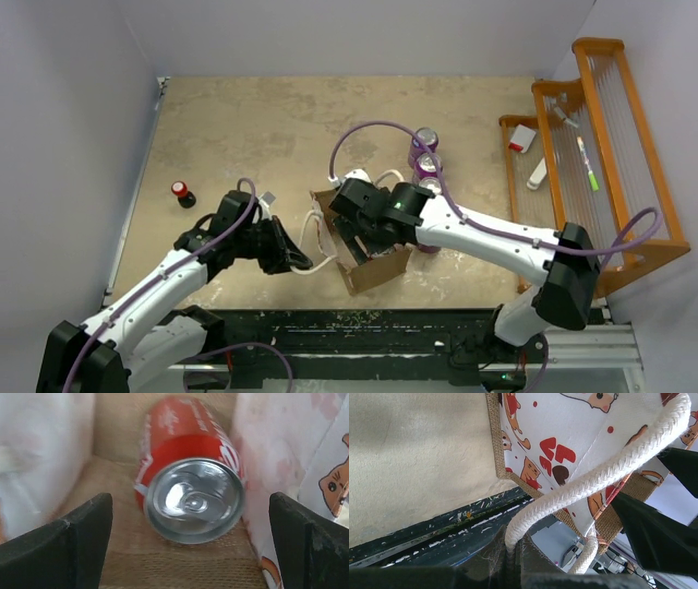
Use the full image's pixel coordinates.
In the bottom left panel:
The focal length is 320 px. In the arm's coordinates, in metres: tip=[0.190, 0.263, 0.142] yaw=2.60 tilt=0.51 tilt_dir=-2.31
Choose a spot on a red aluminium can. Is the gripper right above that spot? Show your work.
Red aluminium can: at (190, 480)
Spot straight below the gripper: (188, 487)
Offset right in the picture: about 0.001 m
Offset up in the picture: about 0.004 m
Picture right, in the arm's axes = (cos(yaw), sin(yaw)) = (cos(2.60), sin(2.60)) = (-0.857, 0.516)
Picture up, in the arm's axes = (-sin(yaw), cos(yaw)) = (-0.516, -0.857)
Move = offset right * picture right + offset up * picture up = 0.001 * (-0.857, 0.516) + 0.004 * (-0.516, -0.857) = (-0.003, -0.003) m
New position = tip + move = (0.190, 0.263) + (-0.003, -0.003) = (0.187, 0.260) m
Length of the move = sqrt((-0.003)^2 + (-0.003)^2) = 0.004 m
Lined up (within 0.02 m)? 0.004 < 0.02, so yes
